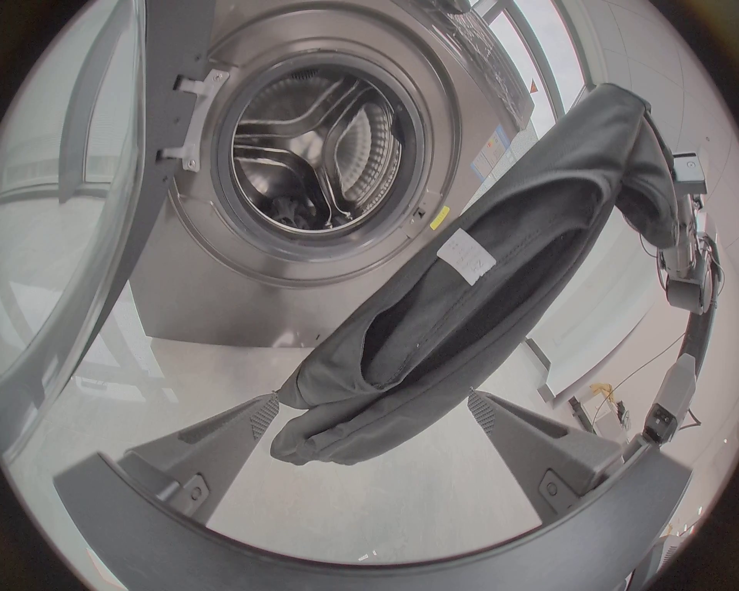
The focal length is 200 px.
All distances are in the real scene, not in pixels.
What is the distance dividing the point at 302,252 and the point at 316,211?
0.999 ft

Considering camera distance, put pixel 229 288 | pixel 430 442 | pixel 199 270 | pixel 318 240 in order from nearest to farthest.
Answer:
pixel 199 270 < pixel 229 288 < pixel 318 240 < pixel 430 442

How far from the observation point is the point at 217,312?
34.0 cm

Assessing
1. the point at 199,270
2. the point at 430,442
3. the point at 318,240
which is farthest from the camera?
the point at 430,442

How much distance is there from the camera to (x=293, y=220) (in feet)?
1.38

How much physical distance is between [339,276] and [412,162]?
25.4cm

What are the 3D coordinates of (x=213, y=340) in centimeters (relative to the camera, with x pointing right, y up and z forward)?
(-36.3, -10.7, 38.7)

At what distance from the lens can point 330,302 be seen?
1.463ft

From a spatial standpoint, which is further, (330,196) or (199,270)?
(330,196)

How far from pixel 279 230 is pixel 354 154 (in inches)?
13.81

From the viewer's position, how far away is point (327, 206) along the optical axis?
580 mm

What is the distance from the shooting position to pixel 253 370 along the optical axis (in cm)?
42.5

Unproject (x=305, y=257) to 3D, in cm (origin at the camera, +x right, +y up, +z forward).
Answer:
(-11.4, 6.6, 34.3)

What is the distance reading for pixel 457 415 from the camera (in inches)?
25.62

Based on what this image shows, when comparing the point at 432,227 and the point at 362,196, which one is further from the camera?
the point at 362,196

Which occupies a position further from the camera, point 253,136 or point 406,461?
point 406,461

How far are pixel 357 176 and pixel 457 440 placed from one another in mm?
930

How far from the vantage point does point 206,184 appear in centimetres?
19.9

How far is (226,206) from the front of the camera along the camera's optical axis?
23.1 centimetres

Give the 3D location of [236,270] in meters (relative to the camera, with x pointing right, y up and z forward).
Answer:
(-0.225, 0.041, 0.297)

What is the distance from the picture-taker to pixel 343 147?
470mm

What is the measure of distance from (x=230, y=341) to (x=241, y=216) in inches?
12.20

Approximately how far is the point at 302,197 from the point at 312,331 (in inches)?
15.08
